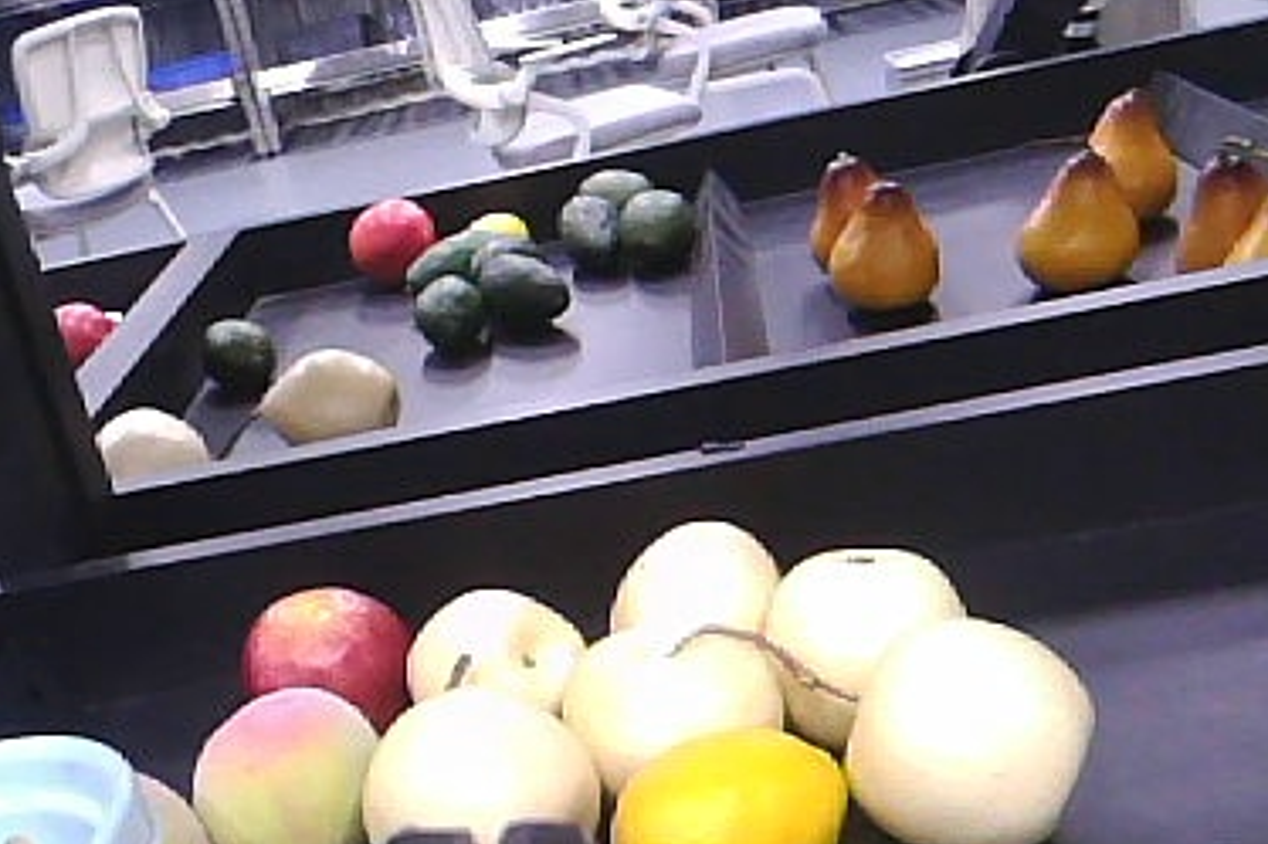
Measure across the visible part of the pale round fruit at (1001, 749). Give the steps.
Physical size ≈ 7.3 cm
Edges: (859, 702), (1078, 775)
Size in the image = √((1078 − 859)² + (775 − 702)²) = 231 px
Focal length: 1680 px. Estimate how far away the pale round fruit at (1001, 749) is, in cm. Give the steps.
Distance from the camera = focal length × physical size / size in the image = 1680 × 7.3 / 231 = 53.1 cm
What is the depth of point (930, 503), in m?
0.797
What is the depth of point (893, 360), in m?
0.880
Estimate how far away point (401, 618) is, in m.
0.836
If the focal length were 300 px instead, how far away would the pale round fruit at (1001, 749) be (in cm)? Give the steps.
Distance from the camera = focal length × physical size / size in the image = 300 × 7.3 / 231 = 9.5 cm
